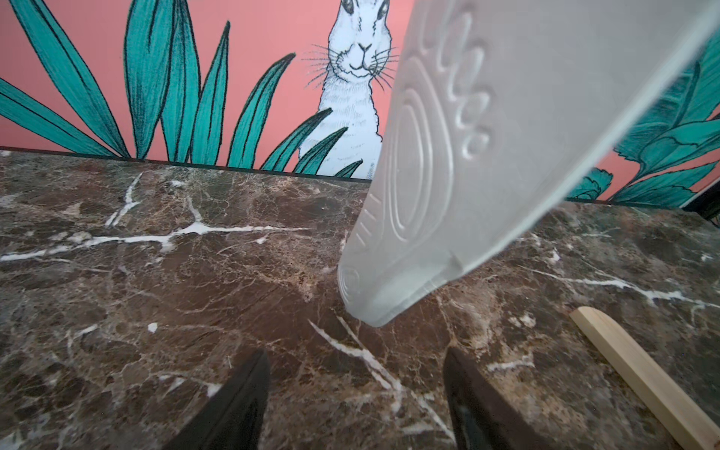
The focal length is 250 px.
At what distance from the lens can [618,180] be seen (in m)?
0.421

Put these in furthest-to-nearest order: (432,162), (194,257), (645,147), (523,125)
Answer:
(645,147) > (194,257) > (432,162) > (523,125)

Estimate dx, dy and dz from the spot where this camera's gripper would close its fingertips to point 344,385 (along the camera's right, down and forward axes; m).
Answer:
(-0.006, 0.054, 0.072)

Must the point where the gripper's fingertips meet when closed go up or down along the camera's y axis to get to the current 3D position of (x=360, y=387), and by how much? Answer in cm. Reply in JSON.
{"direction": "down", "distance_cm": 5.5}

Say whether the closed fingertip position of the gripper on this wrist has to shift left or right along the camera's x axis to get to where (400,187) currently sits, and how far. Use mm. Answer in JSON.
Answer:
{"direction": "right", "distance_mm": 18}

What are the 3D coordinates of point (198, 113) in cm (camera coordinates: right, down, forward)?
(-17.3, -11.0, 28.2)

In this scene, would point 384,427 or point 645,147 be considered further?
point 645,147

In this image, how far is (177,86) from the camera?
0.262 meters

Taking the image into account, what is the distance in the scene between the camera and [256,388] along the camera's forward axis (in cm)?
8.5

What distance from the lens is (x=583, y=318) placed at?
0.742 feet

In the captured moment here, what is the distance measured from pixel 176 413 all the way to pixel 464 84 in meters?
0.204

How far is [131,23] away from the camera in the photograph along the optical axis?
0.745 ft

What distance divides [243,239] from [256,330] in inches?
3.26

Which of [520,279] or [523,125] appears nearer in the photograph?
[523,125]

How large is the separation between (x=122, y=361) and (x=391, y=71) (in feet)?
1.053

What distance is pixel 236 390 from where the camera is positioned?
7.4 centimetres

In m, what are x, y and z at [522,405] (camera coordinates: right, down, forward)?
(0.120, 0.124, 0.178)

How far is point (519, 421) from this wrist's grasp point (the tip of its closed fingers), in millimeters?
53

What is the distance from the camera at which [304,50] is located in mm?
255

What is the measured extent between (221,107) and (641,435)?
1.468ft

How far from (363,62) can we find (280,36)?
8.5 centimetres

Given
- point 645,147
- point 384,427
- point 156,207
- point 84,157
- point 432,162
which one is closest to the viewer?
point 432,162

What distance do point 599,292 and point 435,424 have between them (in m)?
0.235

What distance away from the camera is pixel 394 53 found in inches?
10.48

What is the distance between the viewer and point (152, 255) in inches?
8.12

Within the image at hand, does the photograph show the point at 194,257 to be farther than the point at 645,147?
No

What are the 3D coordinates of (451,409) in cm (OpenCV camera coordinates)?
(3.4, 6.3, 8.8)
